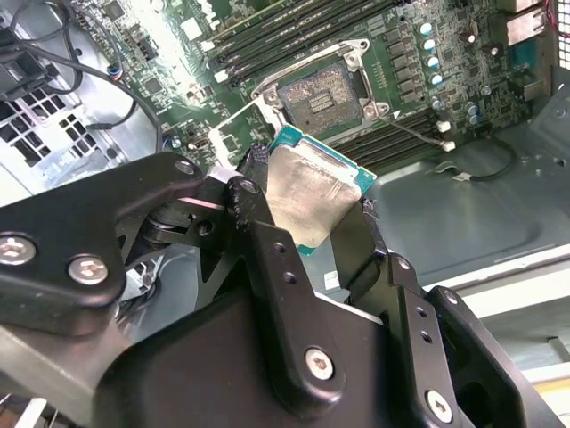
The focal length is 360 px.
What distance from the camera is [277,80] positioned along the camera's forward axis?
0.941 feet

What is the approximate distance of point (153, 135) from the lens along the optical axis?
33.4cm

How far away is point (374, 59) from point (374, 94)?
0.029 metres

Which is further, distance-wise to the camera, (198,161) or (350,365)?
(198,161)

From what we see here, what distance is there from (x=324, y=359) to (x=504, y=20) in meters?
0.279

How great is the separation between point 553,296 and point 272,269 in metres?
0.221

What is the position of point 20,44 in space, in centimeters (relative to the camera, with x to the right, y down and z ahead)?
(-17.6, -11.2, 23.4)

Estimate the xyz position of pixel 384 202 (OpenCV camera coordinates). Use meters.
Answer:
(0.090, -0.008, 0.314)

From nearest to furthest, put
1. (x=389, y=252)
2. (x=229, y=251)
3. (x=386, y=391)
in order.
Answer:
(x=386, y=391)
(x=229, y=251)
(x=389, y=252)

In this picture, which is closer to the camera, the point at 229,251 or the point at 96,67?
the point at 229,251

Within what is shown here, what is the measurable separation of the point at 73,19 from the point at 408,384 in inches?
12.44

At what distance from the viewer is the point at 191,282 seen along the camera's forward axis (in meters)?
0.348

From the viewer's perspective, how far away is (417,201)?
0.977 feet

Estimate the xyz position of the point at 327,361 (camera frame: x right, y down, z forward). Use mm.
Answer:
(8, 27, 64)

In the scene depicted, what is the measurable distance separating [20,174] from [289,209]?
22.4 centimetres

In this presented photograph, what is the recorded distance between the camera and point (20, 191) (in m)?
0.260

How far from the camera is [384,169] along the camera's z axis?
33.4 cm

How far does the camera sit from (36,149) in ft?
0.876

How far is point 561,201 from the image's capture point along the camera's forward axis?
22.9cm

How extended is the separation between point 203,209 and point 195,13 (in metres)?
0.220

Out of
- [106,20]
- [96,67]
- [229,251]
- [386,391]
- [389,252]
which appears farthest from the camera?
[96,67]

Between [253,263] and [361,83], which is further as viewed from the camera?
[361,83]

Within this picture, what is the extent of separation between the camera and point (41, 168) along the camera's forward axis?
26.4 cm
